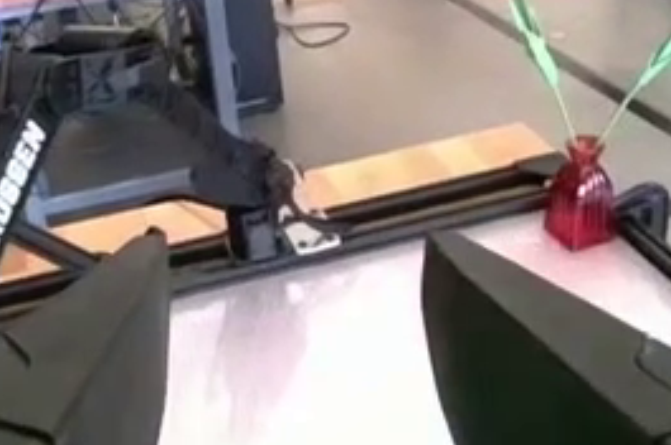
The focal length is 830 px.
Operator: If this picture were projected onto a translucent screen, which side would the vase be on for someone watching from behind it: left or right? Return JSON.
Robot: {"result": "left"}
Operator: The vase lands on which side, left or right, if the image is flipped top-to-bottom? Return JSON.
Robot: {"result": "right"}
